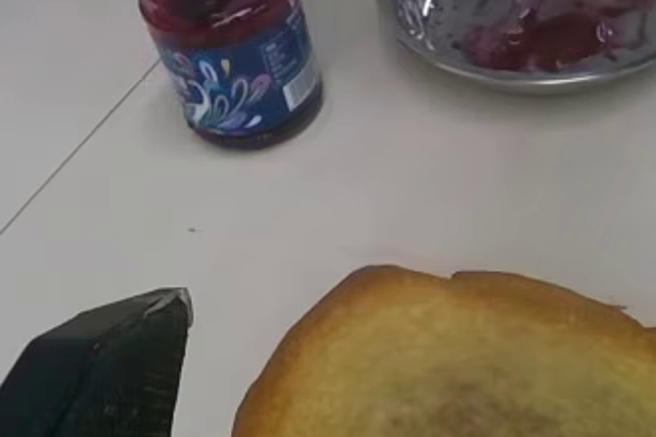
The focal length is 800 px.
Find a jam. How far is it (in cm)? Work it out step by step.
Position in the image: (226, 24)
Opposite edges: (156, 45), (300, 4)
Span in the image = √((300 - 156)² + (45 - 4)²) = 150 px
True span ≈ 5.3 cm
Distance from the camera = focal length · true span / span in the image = 800 · 5.3 / 150 = 28.3 cm
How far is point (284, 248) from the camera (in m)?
0.28
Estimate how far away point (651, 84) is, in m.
0.31
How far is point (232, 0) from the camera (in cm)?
26.6
